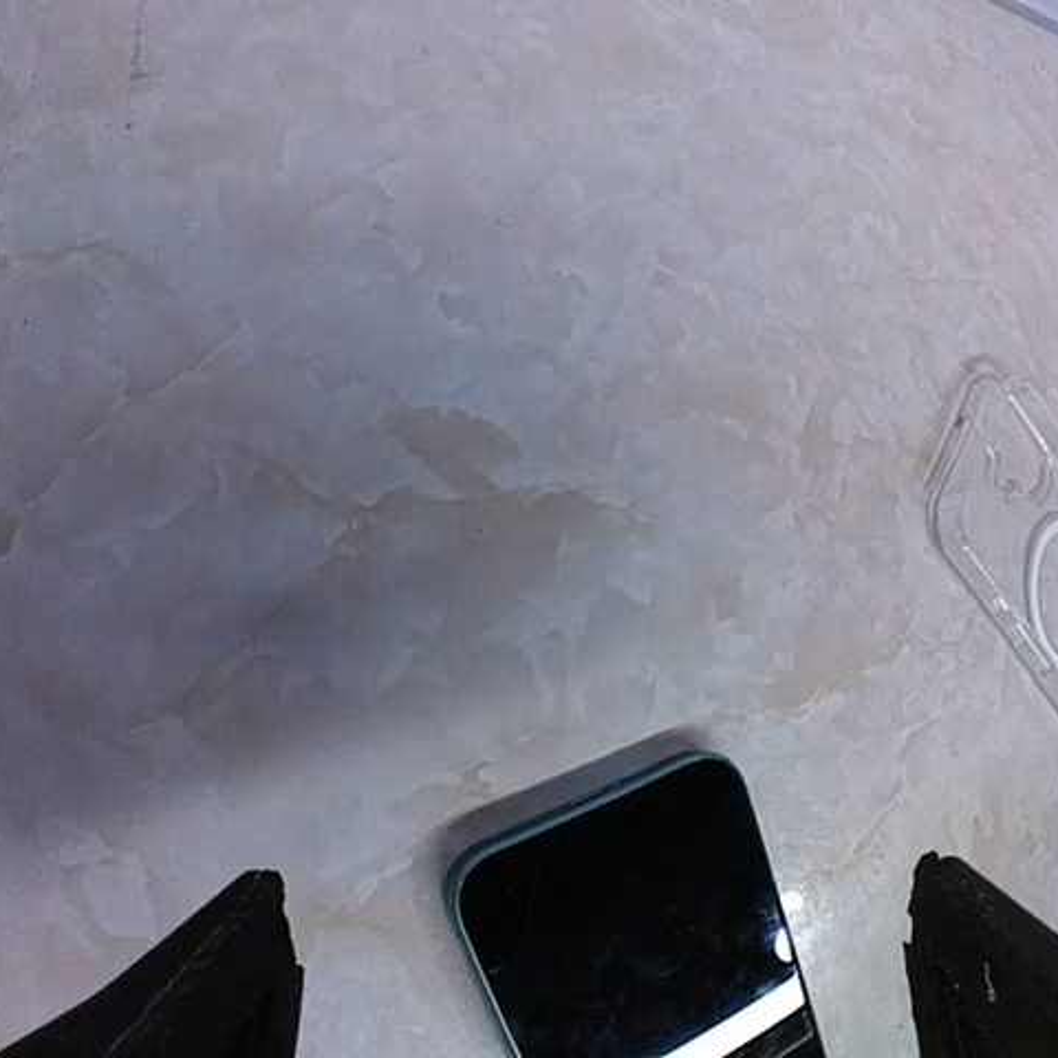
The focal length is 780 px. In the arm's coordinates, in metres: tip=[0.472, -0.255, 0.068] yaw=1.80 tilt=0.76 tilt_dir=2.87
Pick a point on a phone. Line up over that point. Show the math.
Phone: pixel (620, 920)
Where the gripper would land: (485, 843)
Gap right in the picture: about 0.029 m
Gap up in the picture: about -0.020 m
Picture right, in the arm's axes = (cos(yaw), sin(yaw)) = (cos(1.80), sin(1.80)) = (-0.227, 0.974)
Picture up, in the arm's axes = (-sin(yaw), cos(yaw)) = (-0.974, -0.227)
Move = gap right * picture right + gap up * picture up = 0.029 * (-0.227, 0.974) + (-0.020) * (-0.974, -0.227) = (0.013, 0.033) m
Goal = tip + move = (0.472, -0.255) + (0.013, 0.033) = (0.485, -0.222) m
Length of the move = sqrt(0.013^2 + 0.033^2) = 0.035 m
Already lined up (within 0.02 m)? 0.035 >= 0.02, so no
